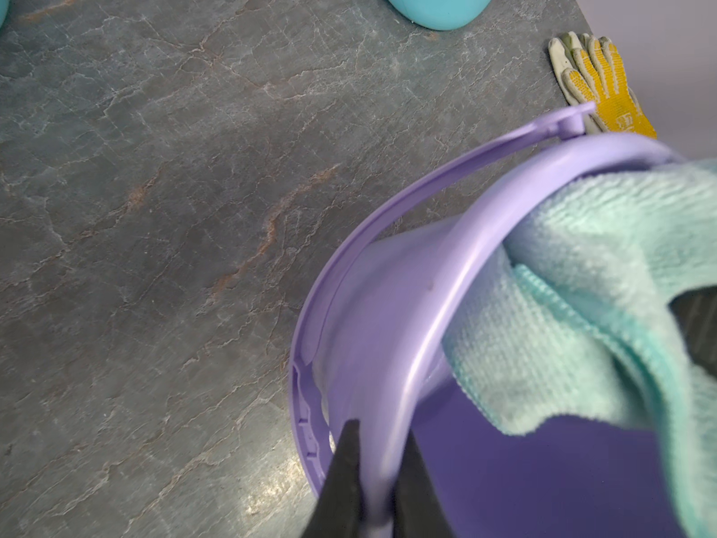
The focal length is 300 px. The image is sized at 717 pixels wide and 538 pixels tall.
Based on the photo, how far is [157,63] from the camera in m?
0.288

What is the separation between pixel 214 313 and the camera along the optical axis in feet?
0.895

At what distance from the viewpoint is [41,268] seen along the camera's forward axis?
0.802 ft

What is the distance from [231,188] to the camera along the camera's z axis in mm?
291

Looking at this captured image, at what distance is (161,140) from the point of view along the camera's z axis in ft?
0.919

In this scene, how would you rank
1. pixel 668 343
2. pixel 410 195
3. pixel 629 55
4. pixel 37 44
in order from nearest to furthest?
1. pixel 668 343
2. pixel 410 195
3. pixel 37 44
4. pixel 629 55

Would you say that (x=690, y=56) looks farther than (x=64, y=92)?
Yes

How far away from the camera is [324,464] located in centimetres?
18.9

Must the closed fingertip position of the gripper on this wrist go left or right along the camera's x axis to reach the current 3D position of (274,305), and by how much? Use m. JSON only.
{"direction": "left", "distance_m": 0.081}

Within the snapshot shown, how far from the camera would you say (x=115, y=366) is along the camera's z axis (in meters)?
0.248

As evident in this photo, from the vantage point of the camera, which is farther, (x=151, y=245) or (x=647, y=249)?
(x=151, y=245)

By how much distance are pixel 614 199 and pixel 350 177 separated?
0.913 feet

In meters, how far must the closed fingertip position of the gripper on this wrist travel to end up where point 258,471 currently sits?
0.223

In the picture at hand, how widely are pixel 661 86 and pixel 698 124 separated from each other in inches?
3.06

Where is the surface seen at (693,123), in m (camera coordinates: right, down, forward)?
(0.519, -0.211, 0.448)

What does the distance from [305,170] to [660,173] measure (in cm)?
28.5

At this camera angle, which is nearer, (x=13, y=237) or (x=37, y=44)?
(x=13, y=237)

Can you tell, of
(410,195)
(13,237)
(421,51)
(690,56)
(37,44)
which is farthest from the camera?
(690,56)

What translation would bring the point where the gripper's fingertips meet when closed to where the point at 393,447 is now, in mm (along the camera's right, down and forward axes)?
(4, -15, -34)

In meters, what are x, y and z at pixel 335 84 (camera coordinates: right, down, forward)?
(-0.025, -0.194, 0.336)

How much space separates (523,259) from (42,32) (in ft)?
1.360

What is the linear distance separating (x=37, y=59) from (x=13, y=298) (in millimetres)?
190

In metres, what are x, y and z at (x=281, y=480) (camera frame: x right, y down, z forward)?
(-0.068, 0.174, 0.269)

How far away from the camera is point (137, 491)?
242mm

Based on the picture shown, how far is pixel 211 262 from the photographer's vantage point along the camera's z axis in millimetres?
277

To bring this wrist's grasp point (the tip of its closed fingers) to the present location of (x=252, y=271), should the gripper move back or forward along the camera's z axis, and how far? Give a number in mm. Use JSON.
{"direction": "forward", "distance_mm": 190}

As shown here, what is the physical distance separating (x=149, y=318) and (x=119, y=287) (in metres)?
0.034
